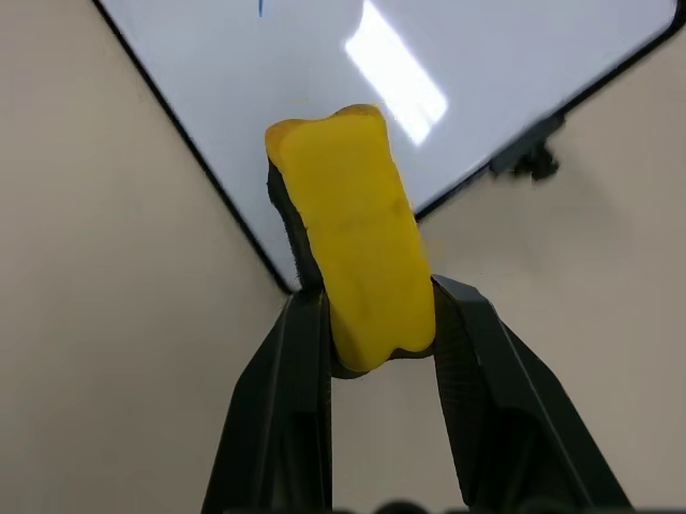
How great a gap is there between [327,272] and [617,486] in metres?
0.059

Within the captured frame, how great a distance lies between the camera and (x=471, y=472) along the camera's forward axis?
7.0 cm

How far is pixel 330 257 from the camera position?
9.1cm

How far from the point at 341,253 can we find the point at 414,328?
0.072 ft

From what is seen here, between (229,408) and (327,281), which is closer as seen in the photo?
(229,408)

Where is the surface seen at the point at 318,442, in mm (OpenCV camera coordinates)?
(-3, 29, 65)

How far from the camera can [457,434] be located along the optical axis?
7.6 centimetres

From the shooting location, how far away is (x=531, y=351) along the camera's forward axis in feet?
0.232

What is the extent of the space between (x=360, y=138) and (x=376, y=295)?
0.037 metres

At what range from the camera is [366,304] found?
0.290 feet

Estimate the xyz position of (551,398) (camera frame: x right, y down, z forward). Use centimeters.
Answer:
(3.3, 2.2, 6.5)

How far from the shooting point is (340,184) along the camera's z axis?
95 mm

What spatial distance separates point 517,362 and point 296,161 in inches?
2.45

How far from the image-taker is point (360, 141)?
3.87 inches

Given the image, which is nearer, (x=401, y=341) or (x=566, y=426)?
(x=566, y=426)

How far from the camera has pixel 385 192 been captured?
9.5cm

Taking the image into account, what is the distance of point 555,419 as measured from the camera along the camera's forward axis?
2.46 inches

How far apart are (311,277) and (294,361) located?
29 millimetres

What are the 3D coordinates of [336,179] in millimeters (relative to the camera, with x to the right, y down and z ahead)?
(0, -17, 95)
